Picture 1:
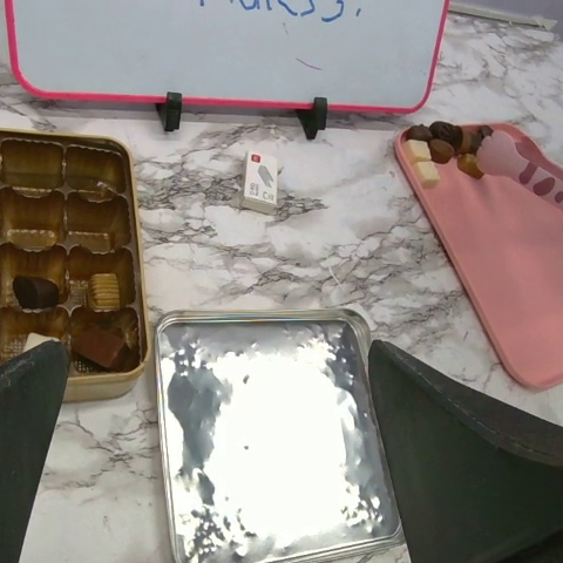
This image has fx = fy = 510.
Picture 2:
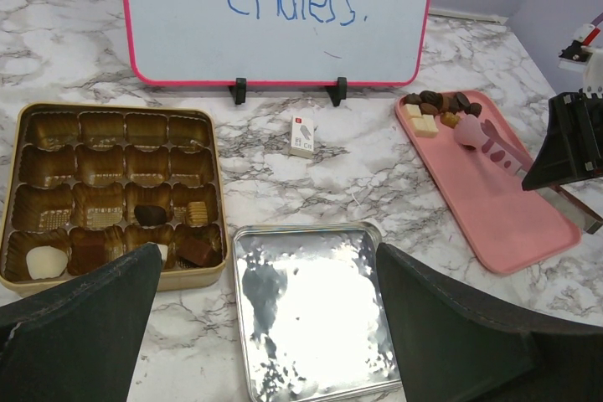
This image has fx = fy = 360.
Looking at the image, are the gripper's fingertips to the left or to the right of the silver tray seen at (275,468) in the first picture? left
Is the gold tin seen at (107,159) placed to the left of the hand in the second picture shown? yes
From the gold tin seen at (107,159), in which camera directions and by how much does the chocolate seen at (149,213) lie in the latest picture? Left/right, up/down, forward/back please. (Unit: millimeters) right by 48 mm, down by 54 mm, back by 14 mm
